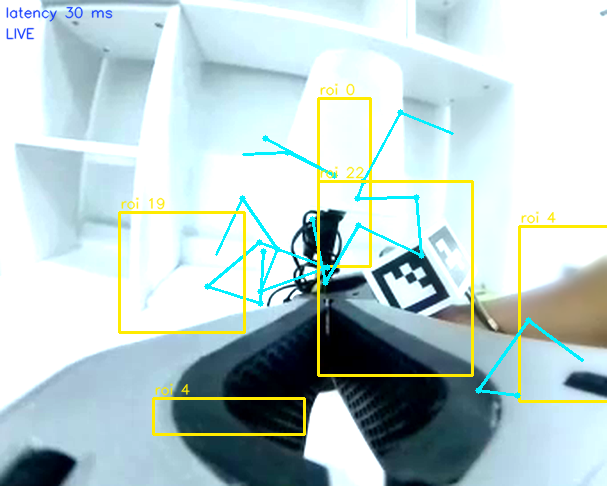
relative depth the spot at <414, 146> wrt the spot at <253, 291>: 4in
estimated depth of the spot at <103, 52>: 18in
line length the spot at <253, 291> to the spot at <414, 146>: 21in
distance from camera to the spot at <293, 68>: 21in
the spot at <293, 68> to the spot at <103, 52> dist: 18in
